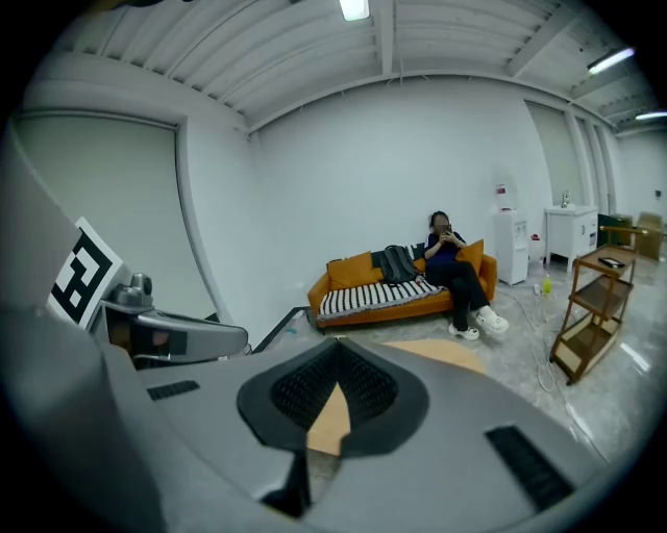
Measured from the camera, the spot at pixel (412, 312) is 47.8 in away.
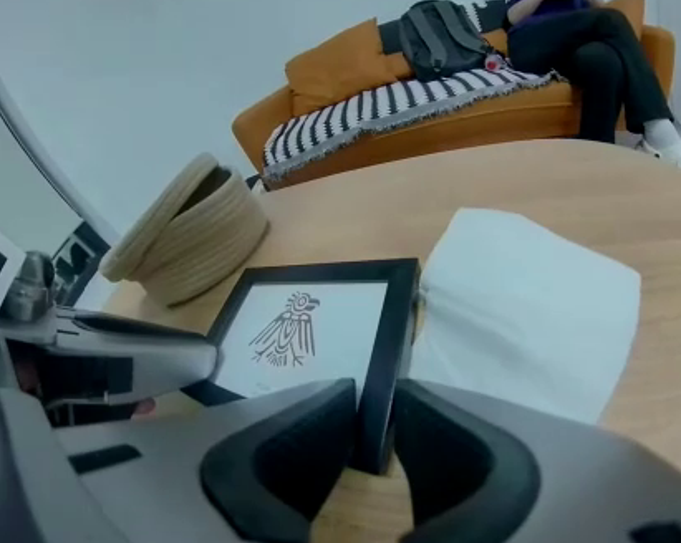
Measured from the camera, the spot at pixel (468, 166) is 8.7 in away.
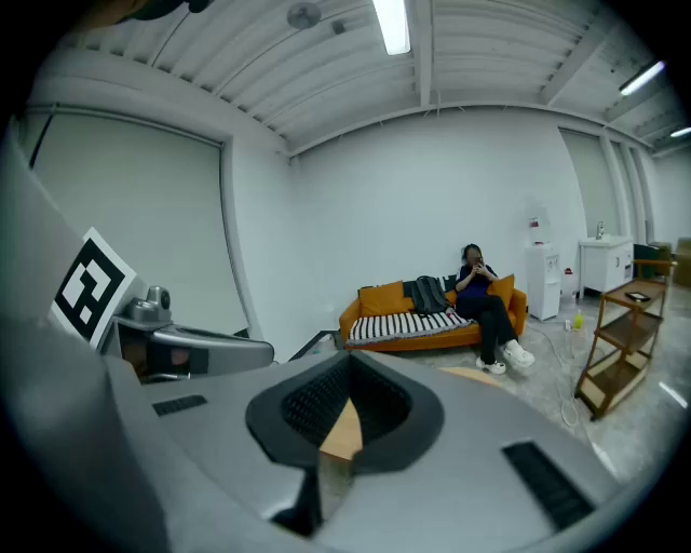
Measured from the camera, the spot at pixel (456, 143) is 55.3 in away.
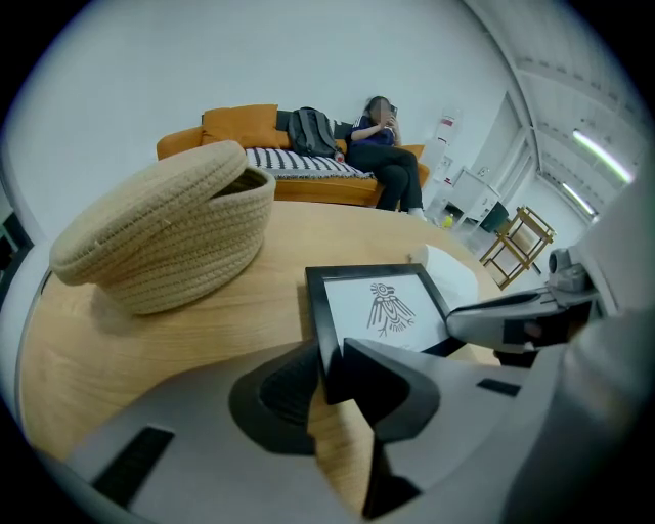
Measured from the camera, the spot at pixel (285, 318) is 5.2 in away.
